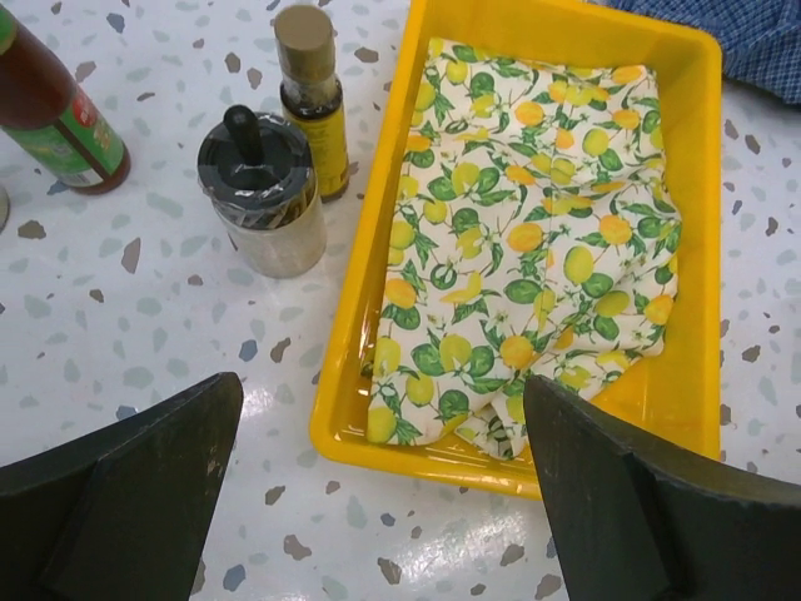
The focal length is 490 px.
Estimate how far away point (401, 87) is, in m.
0.343
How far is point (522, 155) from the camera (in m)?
0.373
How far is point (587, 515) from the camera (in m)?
0.099
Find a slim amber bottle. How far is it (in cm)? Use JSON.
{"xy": [304, 30], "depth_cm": 23.9}
